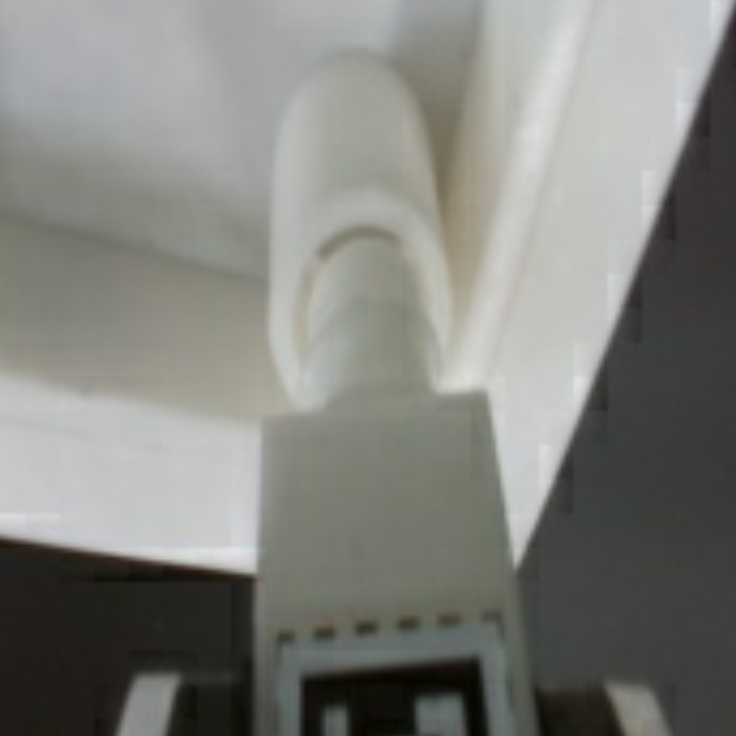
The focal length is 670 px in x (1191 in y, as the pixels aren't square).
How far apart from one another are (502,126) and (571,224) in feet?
0.050

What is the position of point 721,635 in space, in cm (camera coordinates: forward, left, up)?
(22.7, -11.5, -4.9)

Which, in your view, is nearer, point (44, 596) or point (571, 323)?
point (571, 323)

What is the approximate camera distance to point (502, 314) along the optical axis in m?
0.124

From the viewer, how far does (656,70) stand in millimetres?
107

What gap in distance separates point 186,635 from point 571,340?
129 millimetres

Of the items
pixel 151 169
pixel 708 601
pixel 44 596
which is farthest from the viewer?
pixel 708 601

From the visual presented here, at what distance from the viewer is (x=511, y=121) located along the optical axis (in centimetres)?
11.1

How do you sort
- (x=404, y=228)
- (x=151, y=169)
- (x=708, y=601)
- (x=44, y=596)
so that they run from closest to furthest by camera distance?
1. (x=404, y=228)
2. (x=151, y=169)
3. (x=44, y=596)
4. (x=708, y=601)

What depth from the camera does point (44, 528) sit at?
5.44 inches

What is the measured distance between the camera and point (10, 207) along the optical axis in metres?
0.136

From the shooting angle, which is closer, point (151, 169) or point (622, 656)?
point (151, 169)

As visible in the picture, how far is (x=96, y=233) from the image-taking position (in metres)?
0.140

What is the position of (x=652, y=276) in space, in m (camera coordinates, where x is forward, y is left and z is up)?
(0.162, -0.066, 0.012)

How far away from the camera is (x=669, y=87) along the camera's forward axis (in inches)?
4.25

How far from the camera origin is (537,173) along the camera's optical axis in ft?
0.368

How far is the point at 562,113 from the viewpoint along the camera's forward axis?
0.108 m

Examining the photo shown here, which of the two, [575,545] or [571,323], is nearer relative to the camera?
[571,323]

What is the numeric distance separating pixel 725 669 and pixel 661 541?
0.183 ft

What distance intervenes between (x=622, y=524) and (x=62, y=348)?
152mm

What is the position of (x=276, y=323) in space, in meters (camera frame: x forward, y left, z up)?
(0.118, 0.016, 0.004)

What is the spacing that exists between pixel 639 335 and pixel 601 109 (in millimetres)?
70

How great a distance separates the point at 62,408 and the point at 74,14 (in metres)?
0.041
